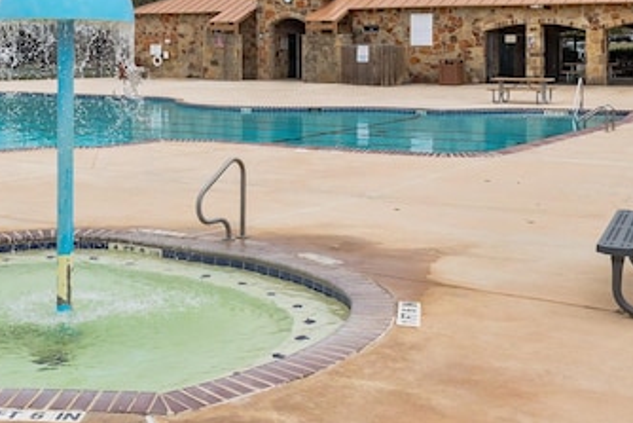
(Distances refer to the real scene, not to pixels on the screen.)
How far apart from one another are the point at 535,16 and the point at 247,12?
36.6 ft

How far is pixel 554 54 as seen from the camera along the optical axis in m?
37.0

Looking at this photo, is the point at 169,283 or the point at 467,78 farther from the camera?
the point at 467,78

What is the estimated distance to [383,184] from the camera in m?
10.5

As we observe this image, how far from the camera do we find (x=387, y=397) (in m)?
4.15

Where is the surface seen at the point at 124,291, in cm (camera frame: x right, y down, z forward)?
(-128, 53, 645)

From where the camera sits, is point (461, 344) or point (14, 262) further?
point (14, 262)

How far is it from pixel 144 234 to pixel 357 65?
2761 centimetres

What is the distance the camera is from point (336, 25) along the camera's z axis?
3478 cm

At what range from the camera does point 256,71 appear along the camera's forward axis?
38.7m

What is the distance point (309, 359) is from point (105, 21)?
219cm

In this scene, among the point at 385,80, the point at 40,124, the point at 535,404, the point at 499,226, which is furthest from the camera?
the point at 385,80

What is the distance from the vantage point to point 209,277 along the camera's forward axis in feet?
22.1

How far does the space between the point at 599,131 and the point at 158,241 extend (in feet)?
37.0

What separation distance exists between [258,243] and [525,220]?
2446mm

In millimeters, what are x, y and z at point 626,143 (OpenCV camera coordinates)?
(4665, -1036, 14869)

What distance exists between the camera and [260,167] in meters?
11.9

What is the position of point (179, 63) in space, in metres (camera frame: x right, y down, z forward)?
(-5.78, -6.22, 40.56)

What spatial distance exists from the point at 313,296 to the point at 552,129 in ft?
48.8

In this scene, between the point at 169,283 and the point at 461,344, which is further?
the point at 169,283

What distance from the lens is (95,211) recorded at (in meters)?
8.78

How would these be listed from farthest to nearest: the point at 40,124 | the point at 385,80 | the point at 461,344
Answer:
the point at 385,80 > the point at 40,124 > the point at 461,344

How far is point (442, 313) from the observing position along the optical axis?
18.0 feet
